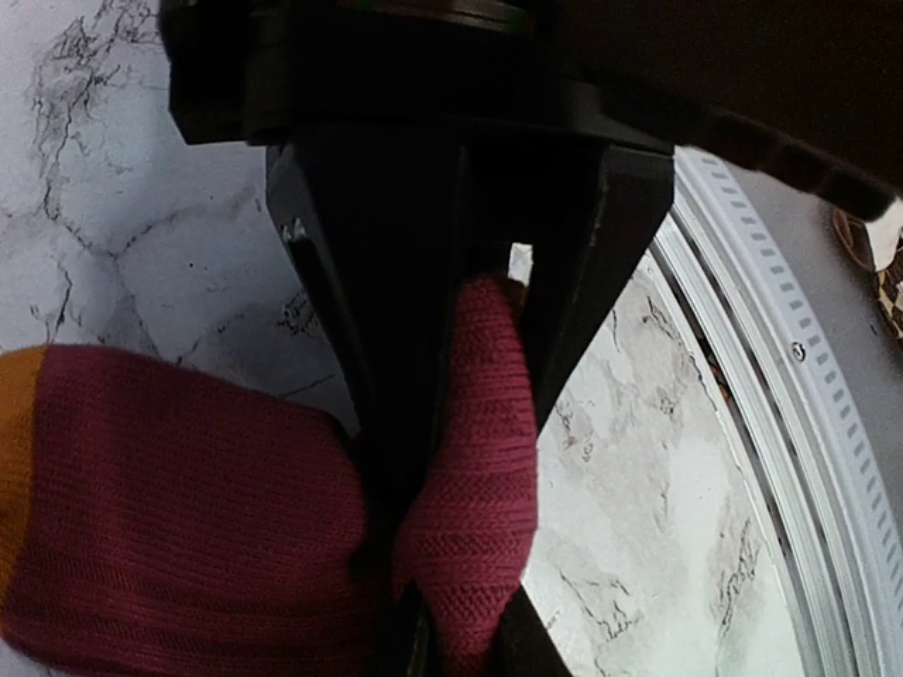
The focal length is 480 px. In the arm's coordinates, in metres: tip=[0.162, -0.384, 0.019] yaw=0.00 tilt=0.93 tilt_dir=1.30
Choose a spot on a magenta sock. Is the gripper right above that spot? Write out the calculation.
Magenta sock: pixel (184, 494)
Where the gripper would land: (465, 595)
Offset right in the image ≈ -0.061 m
Offset up in the image ≈ 0.017 m
Image right, in the arm's axes = (cos(yaw), sin(yaw)) = (cos(0.00), sin(0.00)) = (1.000, 0.000)
Image up, in the arm's axes = (-sin(yaw), cos(yaw)) = (0.000, 1.000)
Move = offset right × image right + offset up × image up = -0.061 × (1.000, 0.000) + 0.017 × (0.000, 1.000) = (-0.061, 0.017) m
New position = tip + move = (0.162, -0.384) + (-0.061, 0.017) = (0.101, -0.367) m
Length of the move = √((-0.061)² + 0.017²) = 0.063 m
Lined up (within 0.02 m)? 0.063 ≥ 0.02, so no
